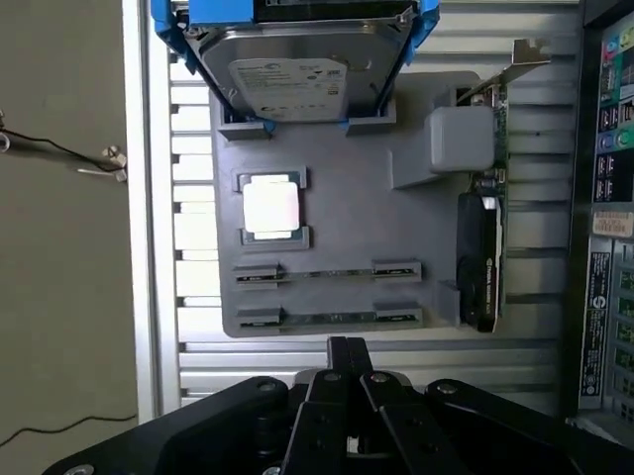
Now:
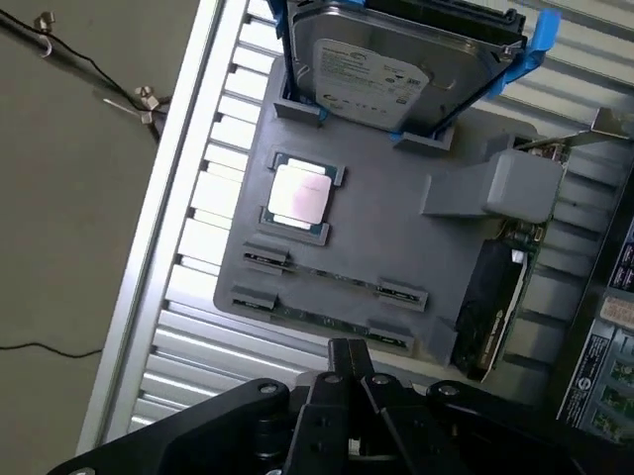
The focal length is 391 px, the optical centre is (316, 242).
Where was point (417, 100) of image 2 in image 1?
[346, 87]
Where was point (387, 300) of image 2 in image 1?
[385, 280]
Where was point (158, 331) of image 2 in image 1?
[182, 374]
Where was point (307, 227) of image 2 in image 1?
[288, 235]
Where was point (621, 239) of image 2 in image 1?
[591, 153]
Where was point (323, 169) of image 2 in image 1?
[286, 176]
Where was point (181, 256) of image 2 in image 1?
[182, 298]
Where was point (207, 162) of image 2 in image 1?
[178, 204]
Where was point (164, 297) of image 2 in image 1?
[179, 340]
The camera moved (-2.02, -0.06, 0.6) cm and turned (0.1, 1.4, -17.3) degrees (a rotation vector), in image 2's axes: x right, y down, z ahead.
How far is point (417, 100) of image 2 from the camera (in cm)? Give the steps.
Match in image 1: (346, 87)
Lens distortion: small
Without the rotation = (346, 87) rotated by (-0.1, -1.4, 17.3) degrees = (381, 103)
Parallax in x = 381 - 417 = -36 px
Pixels from centre = 381 - 316 = 65 px
Depth = (focal length × move right - pixels from centre × move ahead) / parallax = (391 × (-2.02) - 65 × 0.6) / (-36) = (-789.82 - 39) / (-36) = -828.82 / (-36) = 23.0 cm
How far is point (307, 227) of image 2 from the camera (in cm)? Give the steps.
Match in image 1: (288, 235)
Lens distortion: small
Without the rotation = (288, 235) rotated by (-0.1, -1.4, 17.3) degrees = (282, 226)
Parallax in x = 282 - 307 = -25 px
Pixels from centre = 282 - 316 = -34 px
Depth = (focal length × move right - pixels from centre × move ahead) / parallax = (391 × (-2.02) - (-34) × 0.6) / (-25) = (-789.82 - (-20.4)) / (-25) = -769.42 / (-25) = 30.8 cm
